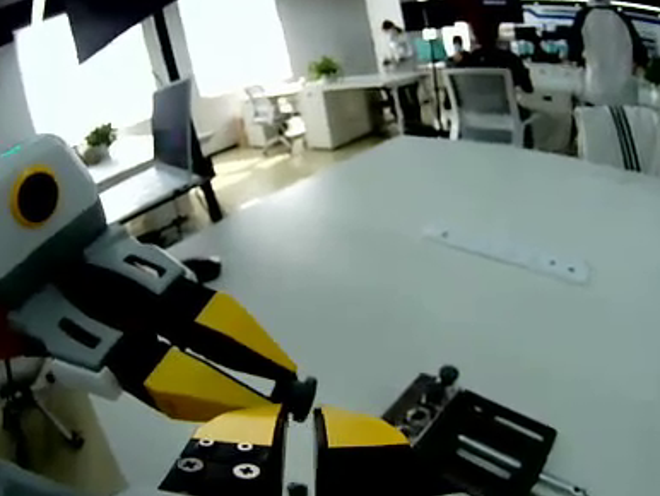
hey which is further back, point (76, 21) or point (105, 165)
Point (105, 165).

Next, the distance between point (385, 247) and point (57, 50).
That's roughly 4.29 m.

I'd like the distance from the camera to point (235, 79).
Approximately 4.50 m.

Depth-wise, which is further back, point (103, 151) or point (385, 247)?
Point (103, 151), it's more distant.

